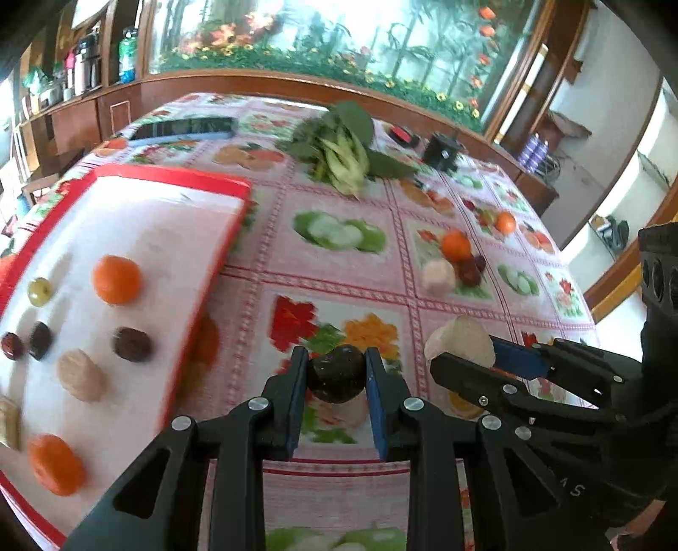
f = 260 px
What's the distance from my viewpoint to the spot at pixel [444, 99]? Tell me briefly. From where the picture was taken, the spot at pixel [444, 99] is about 0.969 metres away.
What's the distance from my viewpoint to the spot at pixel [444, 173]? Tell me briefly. From where the picture was taken, the spot at pixel [444, 173] is about 0.418 metres away.
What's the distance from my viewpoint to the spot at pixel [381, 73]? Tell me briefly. From where the picture was taken, the spot at pixel [381, 73] is about 0.882 metres away.
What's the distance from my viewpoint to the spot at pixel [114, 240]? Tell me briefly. From where the picture was taken, the spot at pixel [114, 240] is about 0.158 metres away.
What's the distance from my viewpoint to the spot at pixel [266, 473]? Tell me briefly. From where the picture was taken, the spot at pixel [266, 473] is about 0.108 metres away.
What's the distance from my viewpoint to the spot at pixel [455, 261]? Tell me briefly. From where the picture was taken, the spot at pixel [455, 261] is about 0.249 metres away.
